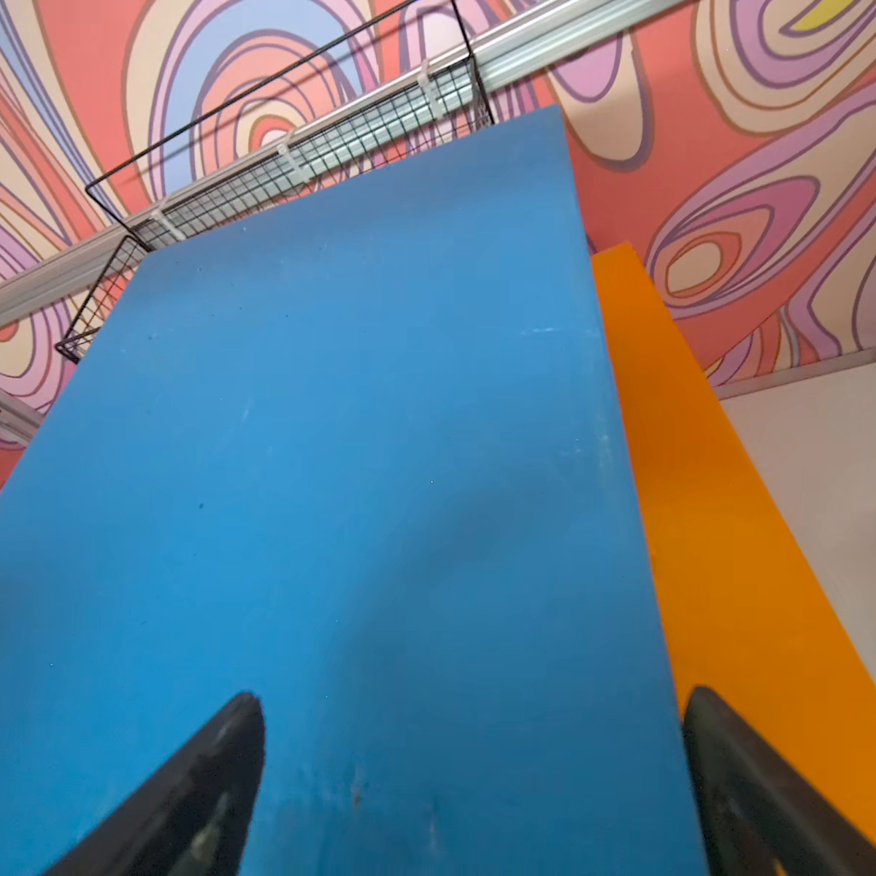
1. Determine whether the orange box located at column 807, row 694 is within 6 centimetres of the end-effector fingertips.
No.
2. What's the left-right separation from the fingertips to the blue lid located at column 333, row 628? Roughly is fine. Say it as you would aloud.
Four centimetres to the left.
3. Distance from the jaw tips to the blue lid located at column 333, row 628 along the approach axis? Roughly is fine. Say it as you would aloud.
Three centimetres.
